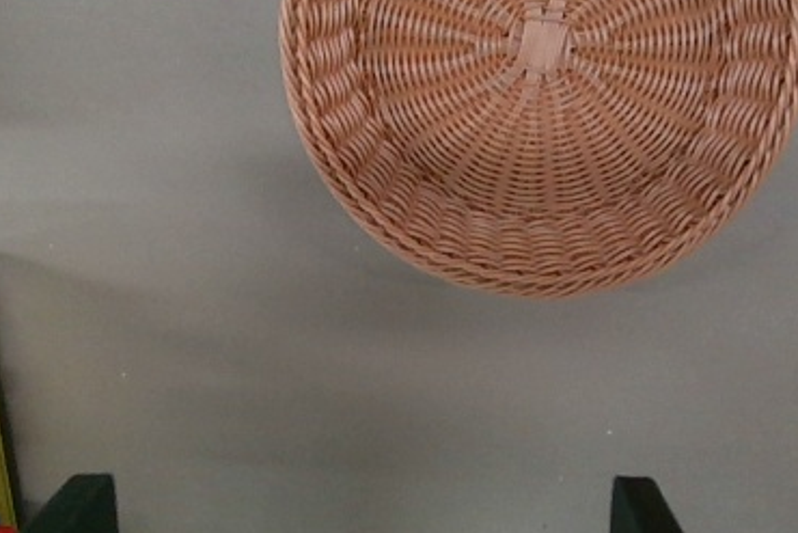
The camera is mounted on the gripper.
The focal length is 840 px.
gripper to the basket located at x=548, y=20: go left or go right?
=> right
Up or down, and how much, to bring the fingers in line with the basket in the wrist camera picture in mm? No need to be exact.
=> up: 114 millimetres
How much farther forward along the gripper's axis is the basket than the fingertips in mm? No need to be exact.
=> about 359 millimetres
